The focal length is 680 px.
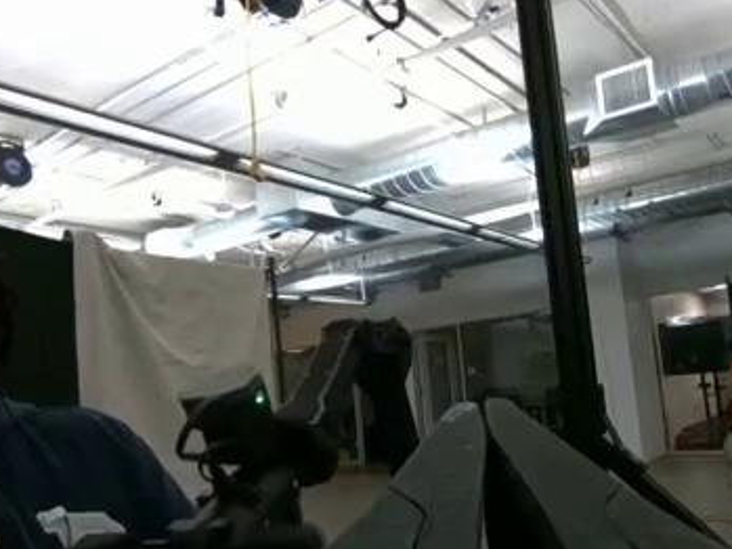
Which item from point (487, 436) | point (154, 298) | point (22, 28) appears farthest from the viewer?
point (22, 28)

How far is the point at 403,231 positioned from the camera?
5.132m

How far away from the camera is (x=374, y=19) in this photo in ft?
10.491

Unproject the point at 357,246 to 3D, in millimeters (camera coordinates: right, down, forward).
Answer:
(-52, -207, 5179)

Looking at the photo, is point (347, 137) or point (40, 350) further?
point (347, 137)

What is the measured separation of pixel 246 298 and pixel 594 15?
2.186 m

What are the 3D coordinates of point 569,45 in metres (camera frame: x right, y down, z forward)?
(1.060, -1.188, 3.542)

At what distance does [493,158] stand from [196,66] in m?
1.798

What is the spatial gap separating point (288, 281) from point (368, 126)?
5.195 ft

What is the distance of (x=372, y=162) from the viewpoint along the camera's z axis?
445.6 centimetres

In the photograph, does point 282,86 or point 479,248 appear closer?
point 282,86

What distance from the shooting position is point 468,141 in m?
4.192

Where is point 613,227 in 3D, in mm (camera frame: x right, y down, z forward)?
(1862, -353, 5040)

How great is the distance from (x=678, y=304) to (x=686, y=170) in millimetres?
942

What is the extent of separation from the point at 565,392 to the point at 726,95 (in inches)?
134.56

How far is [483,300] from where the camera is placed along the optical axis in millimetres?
4907

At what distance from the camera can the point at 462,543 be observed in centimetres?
6.1

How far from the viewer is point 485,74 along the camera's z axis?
3.818 m

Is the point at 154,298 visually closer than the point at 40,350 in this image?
No

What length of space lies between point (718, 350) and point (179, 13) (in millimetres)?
3942

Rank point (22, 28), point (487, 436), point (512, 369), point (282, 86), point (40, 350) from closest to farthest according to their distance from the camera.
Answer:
point (487, 436) → point (40, 350) → point (22, 28) → point (282, 86) → point (512, 369)

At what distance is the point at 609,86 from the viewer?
361.8 cm

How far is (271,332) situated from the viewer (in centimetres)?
323.6
